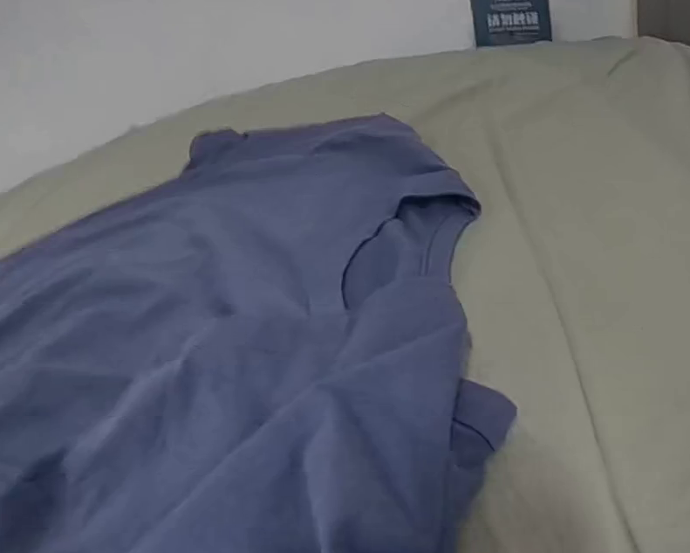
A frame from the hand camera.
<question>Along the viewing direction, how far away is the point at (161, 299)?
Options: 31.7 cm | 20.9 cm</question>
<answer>31.7 cm</answer>
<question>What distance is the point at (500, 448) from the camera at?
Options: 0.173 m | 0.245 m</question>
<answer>0.173 m</answer>
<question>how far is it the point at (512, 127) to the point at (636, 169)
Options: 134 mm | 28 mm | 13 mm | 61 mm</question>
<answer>134 mm</answer>
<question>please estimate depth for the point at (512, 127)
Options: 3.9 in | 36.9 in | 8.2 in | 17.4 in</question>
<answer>17.4 in</answer>
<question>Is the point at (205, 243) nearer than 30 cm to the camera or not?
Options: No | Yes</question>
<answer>No</answer>
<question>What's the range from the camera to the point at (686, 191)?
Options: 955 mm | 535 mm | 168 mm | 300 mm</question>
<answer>300 mm</answer>
